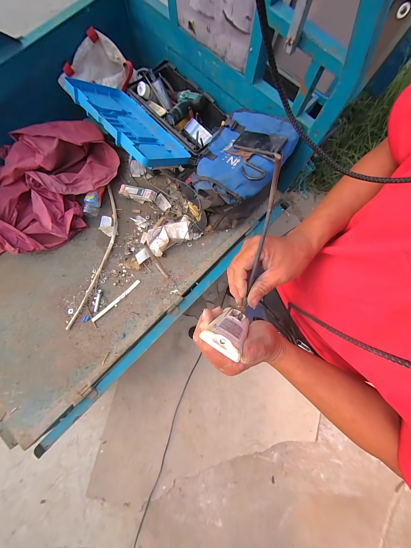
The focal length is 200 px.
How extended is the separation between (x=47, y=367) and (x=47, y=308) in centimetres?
23.5

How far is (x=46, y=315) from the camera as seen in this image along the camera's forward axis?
81.9cm

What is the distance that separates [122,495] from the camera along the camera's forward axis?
1183 millimetres

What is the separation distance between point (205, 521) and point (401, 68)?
2829mm

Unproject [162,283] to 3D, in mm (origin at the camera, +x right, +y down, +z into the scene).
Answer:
(-182, 39, 838)

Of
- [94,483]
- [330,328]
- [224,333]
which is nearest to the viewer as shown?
[330,328]

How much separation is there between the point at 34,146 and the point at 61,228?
0.330 m

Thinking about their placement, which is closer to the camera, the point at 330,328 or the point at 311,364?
the point at 330,328

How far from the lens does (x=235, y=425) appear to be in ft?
4.085

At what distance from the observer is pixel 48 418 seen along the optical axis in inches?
29.22

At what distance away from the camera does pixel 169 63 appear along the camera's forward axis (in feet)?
2.760

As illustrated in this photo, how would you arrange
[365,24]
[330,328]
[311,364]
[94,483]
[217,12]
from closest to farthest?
[330,328] → [311,364] → [365,24] → [217,12] → [94,483]

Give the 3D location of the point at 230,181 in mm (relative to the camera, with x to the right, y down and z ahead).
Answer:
(77, -290, 621)

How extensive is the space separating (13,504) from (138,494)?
2.423 feet

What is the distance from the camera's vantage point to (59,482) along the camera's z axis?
119.0cm

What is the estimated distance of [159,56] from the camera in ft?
2.787

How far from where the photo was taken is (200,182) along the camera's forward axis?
69.6 cm

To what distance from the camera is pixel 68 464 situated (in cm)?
120.0

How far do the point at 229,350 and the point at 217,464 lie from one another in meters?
1.468

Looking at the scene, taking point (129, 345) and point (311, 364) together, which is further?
point (129, 345)

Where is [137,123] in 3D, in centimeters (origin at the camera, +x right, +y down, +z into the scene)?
(-27.6, -60.8, 79.6)

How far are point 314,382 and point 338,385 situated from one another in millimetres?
33

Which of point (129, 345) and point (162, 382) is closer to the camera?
point (129, 345)
